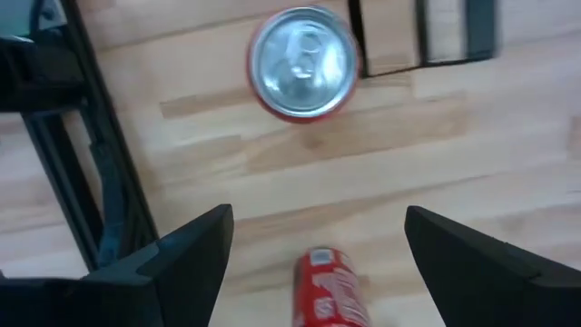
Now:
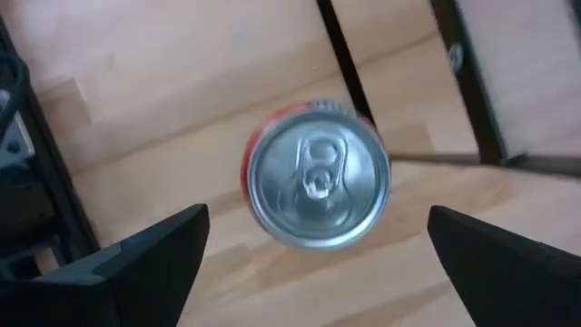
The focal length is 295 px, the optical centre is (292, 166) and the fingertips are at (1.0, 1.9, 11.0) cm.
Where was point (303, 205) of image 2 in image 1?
[291, 83]
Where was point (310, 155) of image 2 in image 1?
[300, 45]
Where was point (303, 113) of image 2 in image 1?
[299, 9]
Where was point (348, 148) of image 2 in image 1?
[327, 44]
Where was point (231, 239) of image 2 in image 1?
[229, 129]
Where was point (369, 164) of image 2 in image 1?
[342, 59]
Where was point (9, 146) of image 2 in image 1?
[45, 12]
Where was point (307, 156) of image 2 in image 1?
[298, 46]
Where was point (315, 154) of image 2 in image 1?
[304, 45]
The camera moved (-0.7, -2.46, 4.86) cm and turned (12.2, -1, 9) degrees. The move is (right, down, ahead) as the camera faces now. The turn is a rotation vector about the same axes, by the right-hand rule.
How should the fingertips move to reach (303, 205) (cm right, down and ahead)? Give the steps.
Match in image 1: (291, 83)
Lens distortion: small
Without the rotation = (291, 83) rotated by (-12.2, 1, -9) degrees = (288, 148)
Shift in y = 148 - 205 = -57 px
Pixels from centre = 148 - 166 = -18 px
Depth = (focal length · move down - pixels from centre · move ahead) / shift = (295 · (-2.46) - (-18) · 4.86) / (-57) = (-725.7 - (-87.48)) / (-57) = -638.22 / (-57) = 11.2 cm
Right of the camera = (x - centre x) · depth / focal length = (303 - 292) · 11.2 / 295 = 0.4 cm
Down from the camera = (y - centre y) · depth / focal length = (205 - 166) · 11.2 / 295 = 1.5 cm
Offset = (right, down, depth) - fingertips = (0.4, 1.5, 11.2) - (1.0, 1.9, 11.0) = (-0.6, -0.4, 0.2) cm
Between the fingers? yes
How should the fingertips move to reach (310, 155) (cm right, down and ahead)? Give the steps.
Match in image 1: (300, 45)
Lens distortion: small
Without the rotation = (300, 45) rotated by (-12.2, 1, -9) degrees = (291, 113)
Shift in y = 113 - 155 = -42 px
Pixels from centre = 113 - 166 = -53 px
Depth = (focal length · move down - pixels from centre · move ahead) / shift = (295 · (-2.46) - (-53) · 4.86) / (-42) = (-725.7 - (-257.58)) / (-42) = -468.12 / (-42) = 11.1 cm
Right of the camera = (x - centre x) · depth / focal length = (310 - 292) · 11.1 / 295 = 0.7 cm
Down from the camera = (y - centre y) · depth / focal length = (155 - 166) · 11.1 / 295 = -0.4 cm
Offset = (right, down, depth) - fingertips = (0.7, -0.4, 11.1) - (1.0, 1.9, 11.0) = (-0.3, -2.3, 0.1) cm
Between the fingers? no
